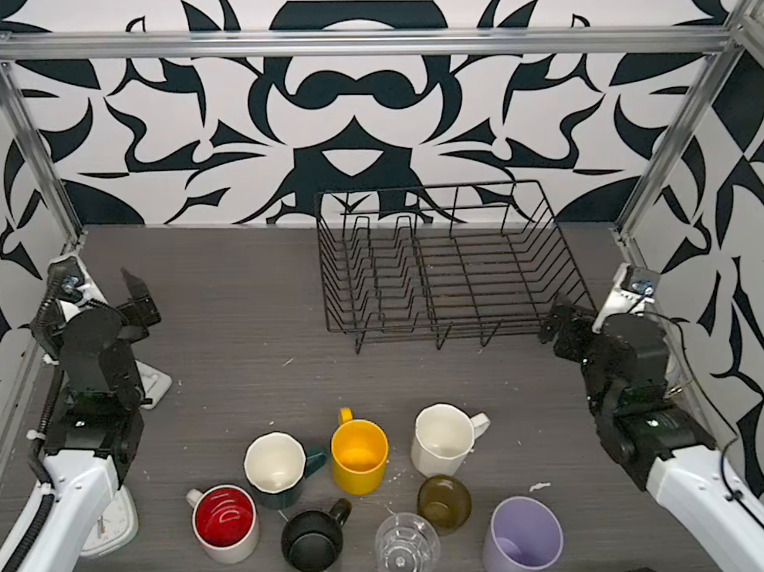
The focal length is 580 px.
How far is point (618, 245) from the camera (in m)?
1.24
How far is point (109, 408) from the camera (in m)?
0.62
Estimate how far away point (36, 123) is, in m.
1.08
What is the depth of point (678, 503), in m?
0.54
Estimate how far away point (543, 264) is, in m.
1.11
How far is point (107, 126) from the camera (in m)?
1.09
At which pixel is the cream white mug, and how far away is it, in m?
(444, 435), 0.888 m
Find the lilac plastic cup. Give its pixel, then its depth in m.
(518, 543), 0.829 m
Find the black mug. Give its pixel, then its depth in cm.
(312, 541), 82.7 cm
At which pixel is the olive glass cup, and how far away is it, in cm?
(445, 503), 85.9 cm
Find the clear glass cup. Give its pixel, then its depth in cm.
(408, 545), 83.0 cm
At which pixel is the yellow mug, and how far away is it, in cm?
(359, 451), 90.2 cm
